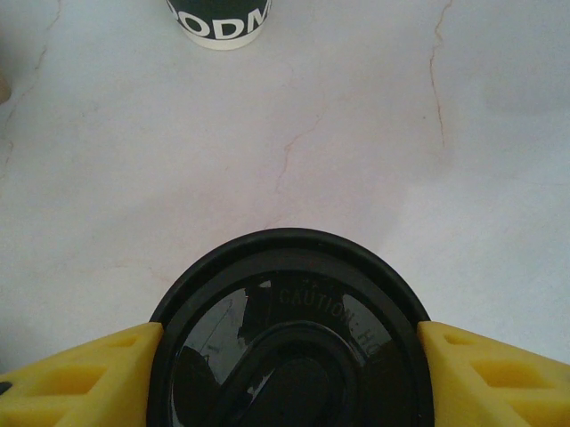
The depth of point (99, 146) is 20.9 centimeters.
The depth of the black lid @ (285, 294) is 9.0 centimeters.
The depth of the counter @ (374, 133) is 22.6 centimeters.
The depth of point (320, 264) is 9.3 centimeters.
